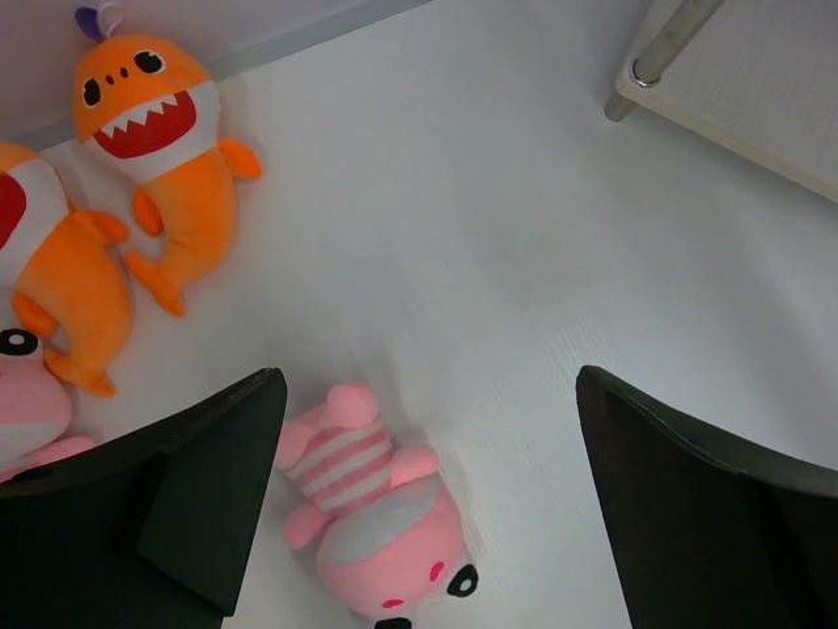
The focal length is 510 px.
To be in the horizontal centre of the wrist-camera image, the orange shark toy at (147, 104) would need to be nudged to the right.
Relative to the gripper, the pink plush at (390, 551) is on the left.
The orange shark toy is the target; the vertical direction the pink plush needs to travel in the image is up.
